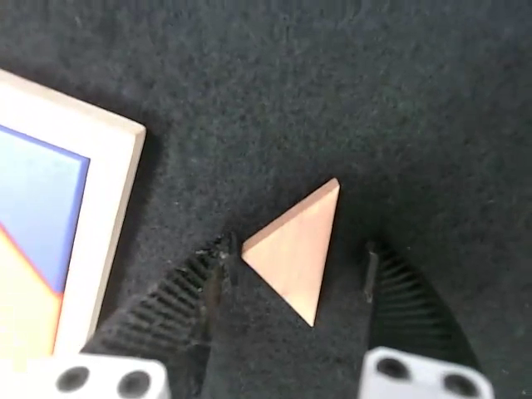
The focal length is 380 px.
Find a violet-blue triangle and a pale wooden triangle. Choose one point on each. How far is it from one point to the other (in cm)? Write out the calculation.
Violet-blue triangle: at (37, 195), depth ≈ 10.8 cm
Pale wooden triangle: at (295, 249), depth ≈ 11.4 cm
Gap across the image ≈ 7.6 cm
Depth gap = 11.4 − 10.8 = 0.6 cm
Distance = √(gap across the image² + depth gap²) = √(7.6² + 0.6²) = 7.6 cm
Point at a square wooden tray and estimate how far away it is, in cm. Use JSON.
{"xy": [112, 179], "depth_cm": 10.4}
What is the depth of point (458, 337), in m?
0.084
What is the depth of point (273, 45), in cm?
9.3
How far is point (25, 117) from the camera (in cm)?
9.9
